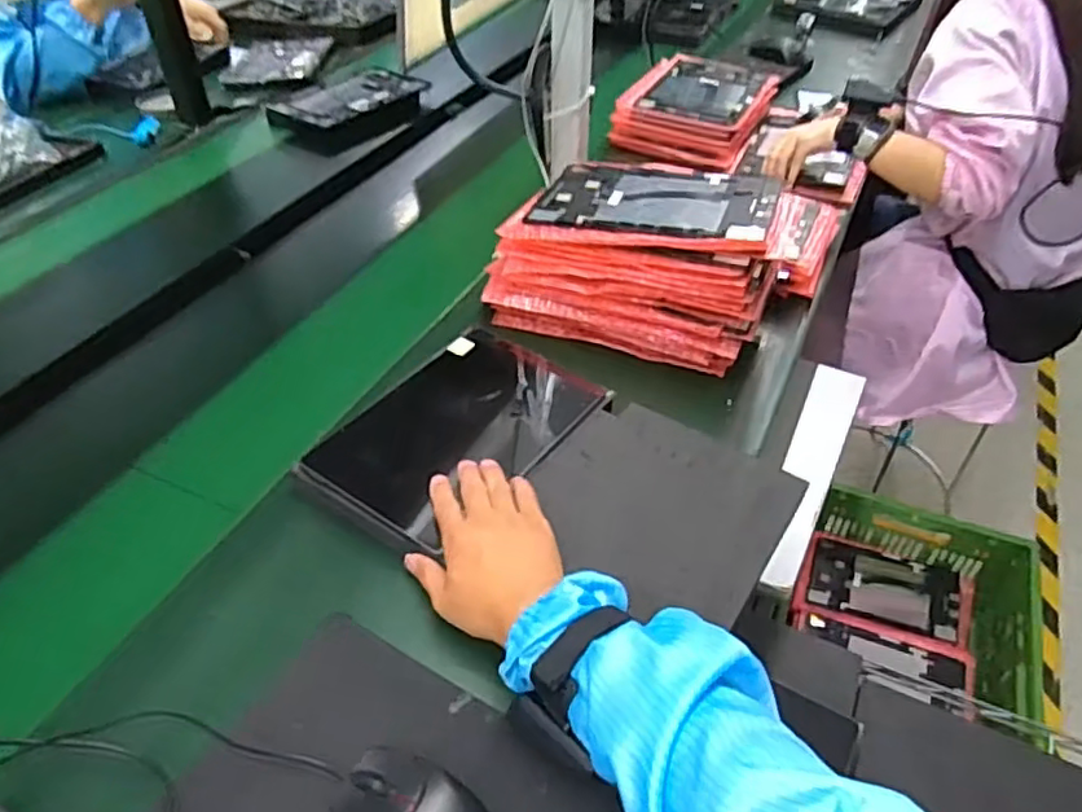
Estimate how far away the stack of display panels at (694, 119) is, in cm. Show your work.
Edge pixels: (619, 97), (759, 125)
True size ≈ 23.3 cm
Size in the image = sqrt((759 - 619)^2 + (125 - 97)^2) = 143 px
Focal length ≈ 750 px
Depth = focal length * true size / size in the image = 750 * 23.3 / 143 = 122.2 cm
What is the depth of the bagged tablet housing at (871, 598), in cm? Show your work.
Edge pixels: (797, 577), (974, 604)
True size ≈ 32.0 cm
Size in the image = sqrt((974 - 797)^2 + (604 - 577)^2) = 179 px
Depth = focal length * true size / size in the image = 750 * 32.0 / 179 = 134.1 cm
